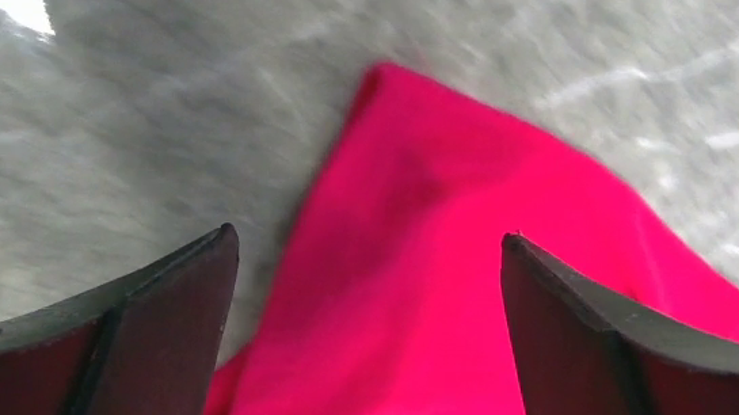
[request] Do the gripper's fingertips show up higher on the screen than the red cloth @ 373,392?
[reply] yes
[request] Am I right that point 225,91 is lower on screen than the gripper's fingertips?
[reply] no
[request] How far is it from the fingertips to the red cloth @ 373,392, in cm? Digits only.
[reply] 10.1
